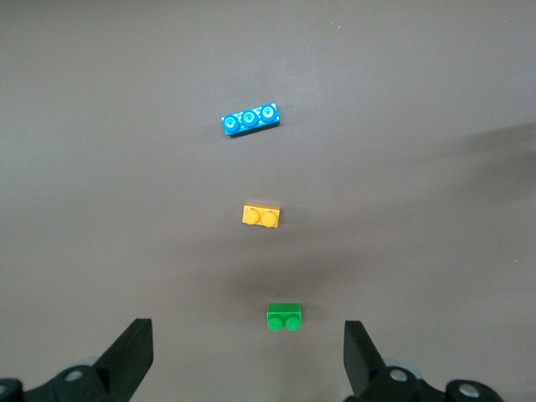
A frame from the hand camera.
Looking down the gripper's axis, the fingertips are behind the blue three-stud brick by 39 cm.
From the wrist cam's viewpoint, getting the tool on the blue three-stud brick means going up.
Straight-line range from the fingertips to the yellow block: 40 cm.
